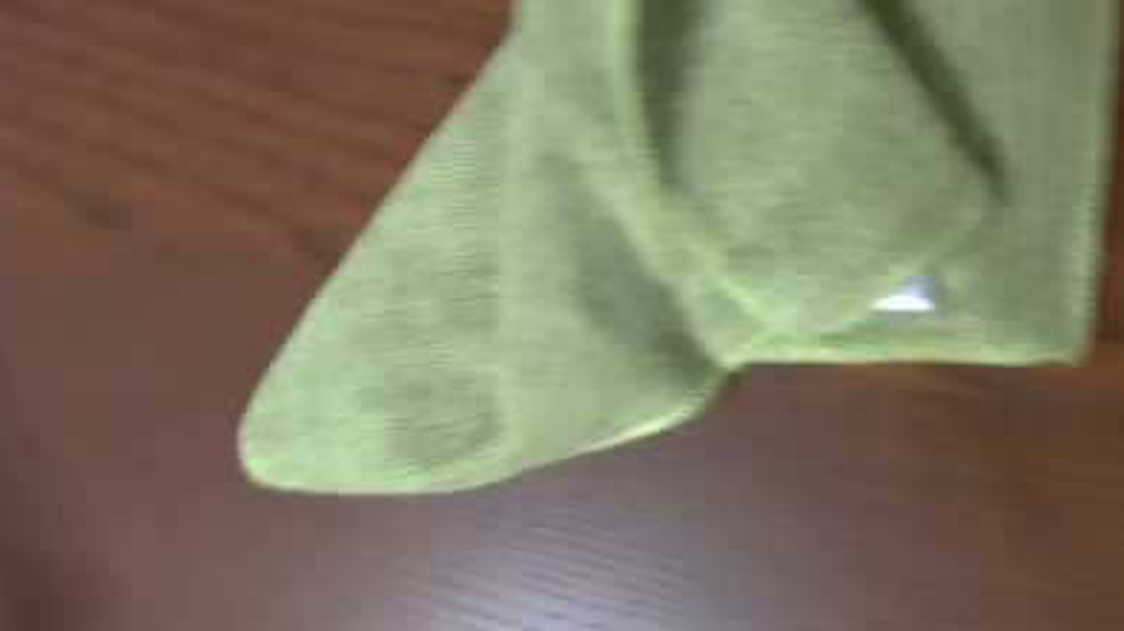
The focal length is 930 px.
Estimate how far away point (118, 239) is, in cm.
29.8
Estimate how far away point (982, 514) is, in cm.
23.7
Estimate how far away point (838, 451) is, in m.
0.245
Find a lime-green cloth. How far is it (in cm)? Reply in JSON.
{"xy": [778, 127], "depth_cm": 22.1}
